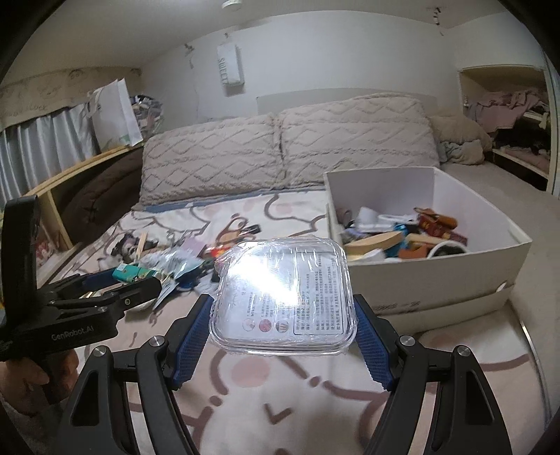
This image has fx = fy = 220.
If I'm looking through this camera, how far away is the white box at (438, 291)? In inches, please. About 6.7 inches.
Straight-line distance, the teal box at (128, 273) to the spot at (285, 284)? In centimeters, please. About 16.4 centimeters.
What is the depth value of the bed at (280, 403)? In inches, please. About 6.6 inches.
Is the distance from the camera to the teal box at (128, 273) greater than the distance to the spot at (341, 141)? No.
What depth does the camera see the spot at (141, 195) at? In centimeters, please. About 81.8 centimeters.
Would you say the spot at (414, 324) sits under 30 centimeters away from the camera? Yes.
